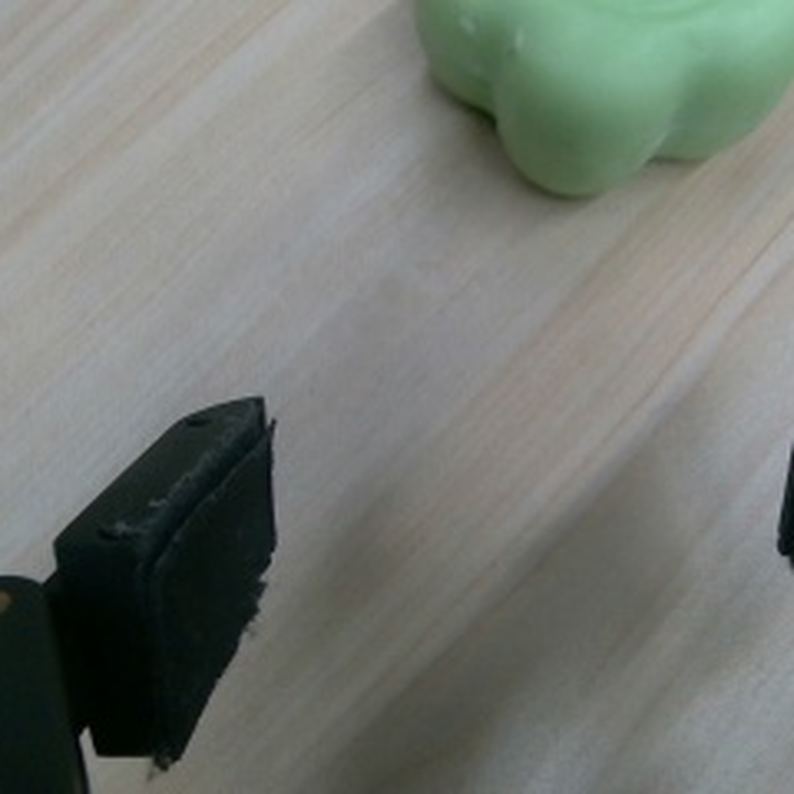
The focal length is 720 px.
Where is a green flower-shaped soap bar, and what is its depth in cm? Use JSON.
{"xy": [613, 84], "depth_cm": 10.5}
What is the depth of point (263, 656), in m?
0.120
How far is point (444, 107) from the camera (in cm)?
14.1
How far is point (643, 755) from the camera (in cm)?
11.9
